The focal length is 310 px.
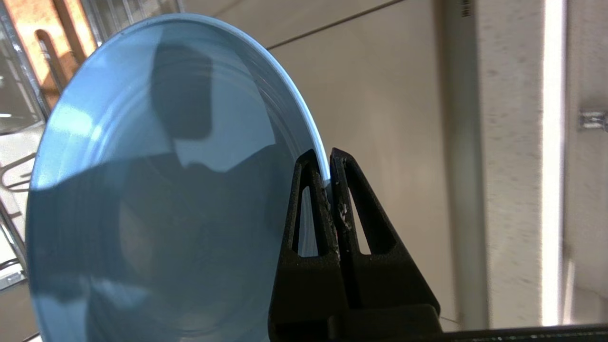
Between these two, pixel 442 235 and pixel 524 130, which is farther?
pixel 442 235

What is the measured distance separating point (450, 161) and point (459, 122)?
1.43 inches

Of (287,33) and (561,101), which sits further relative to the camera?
(287,33)

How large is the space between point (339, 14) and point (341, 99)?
8.4 centimetres

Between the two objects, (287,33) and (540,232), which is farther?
(287,33)

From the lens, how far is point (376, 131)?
0.32 m

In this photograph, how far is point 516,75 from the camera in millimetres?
213

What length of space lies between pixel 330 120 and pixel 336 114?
1.1 cm

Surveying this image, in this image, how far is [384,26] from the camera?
0.29m

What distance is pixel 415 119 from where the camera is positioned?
294 millimetres

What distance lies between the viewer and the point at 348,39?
31.3 centimetres

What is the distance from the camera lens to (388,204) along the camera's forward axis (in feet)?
1.11

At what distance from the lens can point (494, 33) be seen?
215 mm

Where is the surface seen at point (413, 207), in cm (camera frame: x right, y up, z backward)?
(11.3, -3.4, -32.0)

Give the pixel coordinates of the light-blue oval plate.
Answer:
(156, 200)

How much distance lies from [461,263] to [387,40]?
0.752ft

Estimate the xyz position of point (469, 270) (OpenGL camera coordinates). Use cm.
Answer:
(16.3, -9.4, -30.3)

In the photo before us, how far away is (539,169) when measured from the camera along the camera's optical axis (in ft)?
0.72
